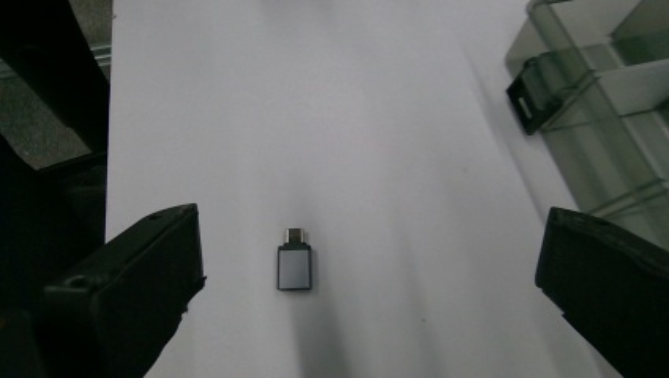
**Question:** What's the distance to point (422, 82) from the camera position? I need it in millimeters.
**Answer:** 188 mm

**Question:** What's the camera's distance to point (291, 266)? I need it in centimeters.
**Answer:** 14.5 cm

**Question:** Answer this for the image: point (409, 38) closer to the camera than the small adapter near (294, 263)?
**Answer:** No

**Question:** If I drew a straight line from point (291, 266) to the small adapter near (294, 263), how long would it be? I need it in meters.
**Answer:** 0.002 m

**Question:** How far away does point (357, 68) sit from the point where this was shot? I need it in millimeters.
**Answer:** 193 mm

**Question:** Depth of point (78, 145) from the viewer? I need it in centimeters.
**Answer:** 88.8 cm

